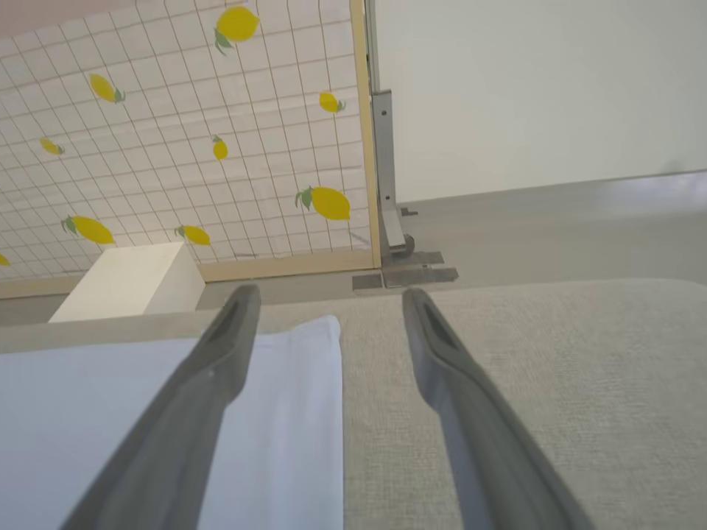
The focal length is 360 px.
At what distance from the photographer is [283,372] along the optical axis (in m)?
0.29

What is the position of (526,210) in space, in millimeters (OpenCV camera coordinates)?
(485, -153, 1058)

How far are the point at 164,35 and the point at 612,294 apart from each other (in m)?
0.74

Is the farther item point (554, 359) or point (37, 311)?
point (37, 311)

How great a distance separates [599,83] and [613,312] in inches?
30.53

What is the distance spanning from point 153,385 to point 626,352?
37.1 centimetres

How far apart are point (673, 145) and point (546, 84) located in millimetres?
396

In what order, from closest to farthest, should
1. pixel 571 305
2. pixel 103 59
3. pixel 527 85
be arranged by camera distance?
1. pixel 571 305
2. pixel 103 59
3. pixel 527 85

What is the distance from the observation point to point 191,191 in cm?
78.1

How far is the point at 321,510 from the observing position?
0.686 feet

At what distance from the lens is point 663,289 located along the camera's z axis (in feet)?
1.12

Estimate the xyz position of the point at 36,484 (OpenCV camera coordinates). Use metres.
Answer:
(-0.219, 0.154, 0.226)

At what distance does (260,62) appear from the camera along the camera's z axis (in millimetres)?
624

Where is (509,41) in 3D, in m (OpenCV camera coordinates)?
(0.331, -0.474, 0.787)

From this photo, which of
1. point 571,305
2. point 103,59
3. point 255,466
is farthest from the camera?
point 103,59

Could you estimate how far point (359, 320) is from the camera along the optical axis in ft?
1.10

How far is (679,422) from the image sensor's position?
239mm

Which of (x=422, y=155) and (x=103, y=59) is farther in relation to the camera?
(x=422, y=155)

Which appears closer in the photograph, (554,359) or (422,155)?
(554,359)

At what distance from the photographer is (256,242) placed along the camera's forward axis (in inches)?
34.58

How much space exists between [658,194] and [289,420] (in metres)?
1.23

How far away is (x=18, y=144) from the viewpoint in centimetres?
69.2

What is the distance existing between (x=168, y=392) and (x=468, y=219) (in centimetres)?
106.8
